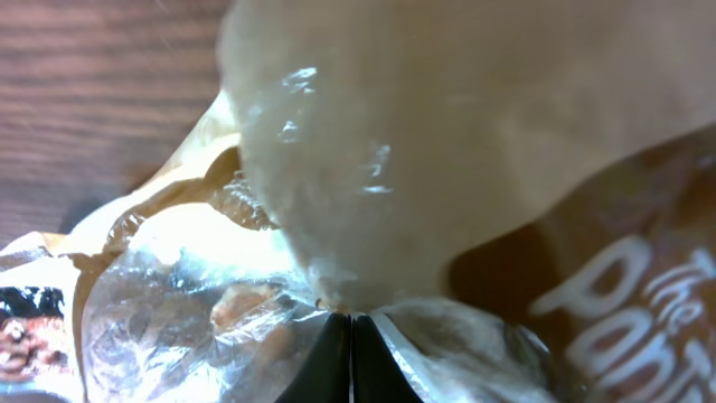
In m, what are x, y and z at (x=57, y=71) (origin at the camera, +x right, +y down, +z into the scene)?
(-0.089, -0.038, 0.107)

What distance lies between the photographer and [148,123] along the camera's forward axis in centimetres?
11.1

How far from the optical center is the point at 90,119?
0.115 metres

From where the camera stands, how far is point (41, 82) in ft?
0.363

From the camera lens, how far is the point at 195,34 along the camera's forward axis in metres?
0.093

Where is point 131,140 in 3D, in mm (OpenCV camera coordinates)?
(-72, -19, 117)

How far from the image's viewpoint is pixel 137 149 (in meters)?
0.118

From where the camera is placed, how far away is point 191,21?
0.091m

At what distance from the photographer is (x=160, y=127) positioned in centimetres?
11.1

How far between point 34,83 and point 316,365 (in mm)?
122

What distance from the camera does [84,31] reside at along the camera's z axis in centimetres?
9.8

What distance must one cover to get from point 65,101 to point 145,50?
0.127 ft

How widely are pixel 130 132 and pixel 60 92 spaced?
0.023m

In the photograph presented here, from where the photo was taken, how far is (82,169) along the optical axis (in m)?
0.129

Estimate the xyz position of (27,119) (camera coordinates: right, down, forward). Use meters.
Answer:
(-0.110, -0.027, 0.121)

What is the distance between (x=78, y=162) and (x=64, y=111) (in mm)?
20
